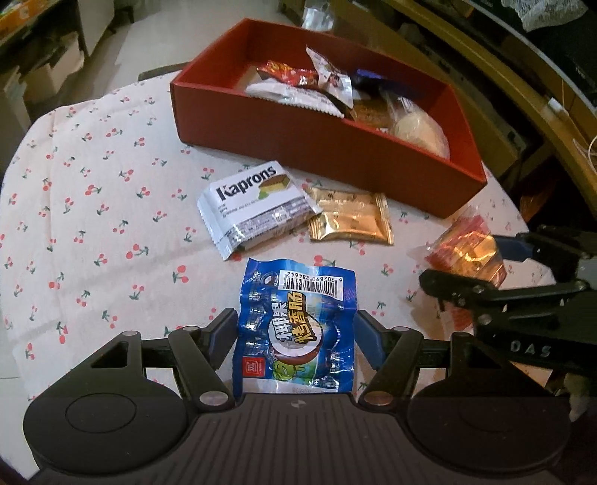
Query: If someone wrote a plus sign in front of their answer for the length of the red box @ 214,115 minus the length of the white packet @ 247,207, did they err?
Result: No
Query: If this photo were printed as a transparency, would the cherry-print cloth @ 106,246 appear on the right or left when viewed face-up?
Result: Left
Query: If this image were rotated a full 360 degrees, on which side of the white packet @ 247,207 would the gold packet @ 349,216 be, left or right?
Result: Right
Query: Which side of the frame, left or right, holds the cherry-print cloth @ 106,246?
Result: Left
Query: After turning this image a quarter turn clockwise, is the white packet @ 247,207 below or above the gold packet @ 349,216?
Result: Above
